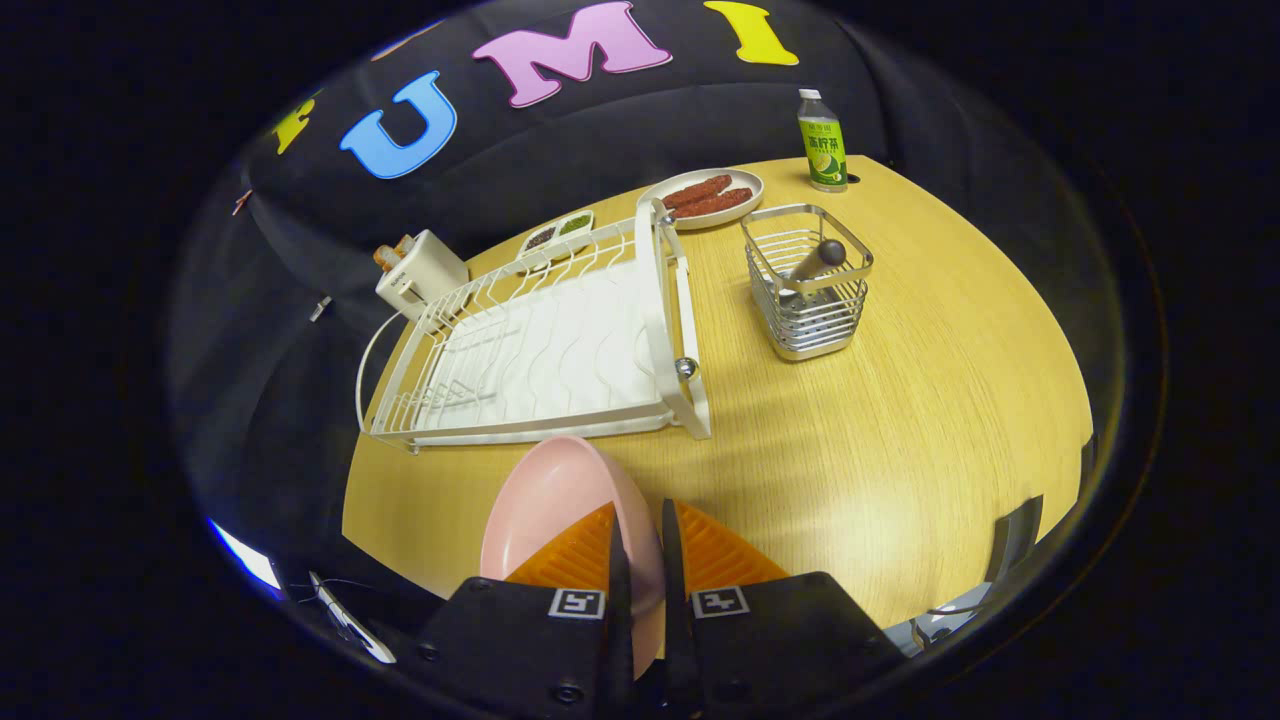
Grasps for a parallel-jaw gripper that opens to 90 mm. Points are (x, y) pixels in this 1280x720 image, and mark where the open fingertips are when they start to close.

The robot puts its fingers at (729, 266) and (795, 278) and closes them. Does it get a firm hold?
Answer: Yes

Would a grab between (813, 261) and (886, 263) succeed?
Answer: Yes

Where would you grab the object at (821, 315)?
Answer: [[743, 259], [853, 248]]

